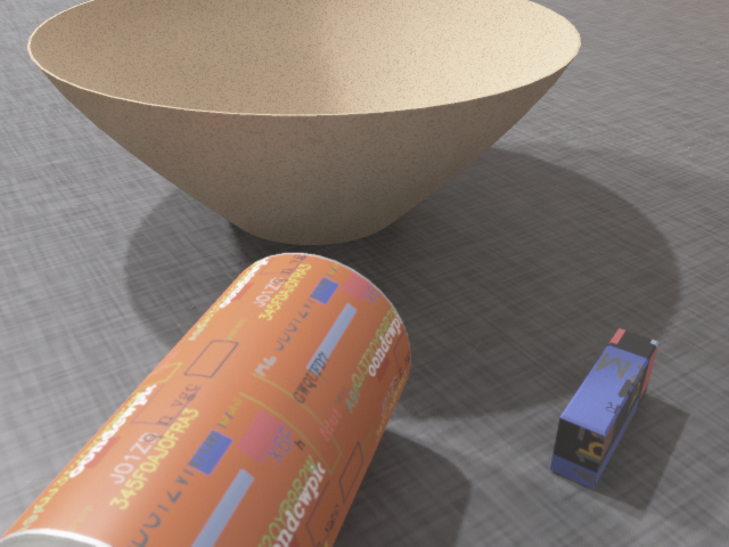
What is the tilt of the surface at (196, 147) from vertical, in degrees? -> 36
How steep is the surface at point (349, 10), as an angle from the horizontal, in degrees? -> 55
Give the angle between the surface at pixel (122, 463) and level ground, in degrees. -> 11
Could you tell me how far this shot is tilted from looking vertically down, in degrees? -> 58
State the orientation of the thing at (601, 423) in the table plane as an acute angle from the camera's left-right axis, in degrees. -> 56
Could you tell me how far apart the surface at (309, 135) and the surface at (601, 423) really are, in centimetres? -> 13.6
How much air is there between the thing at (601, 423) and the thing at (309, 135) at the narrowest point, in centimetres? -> 9.2
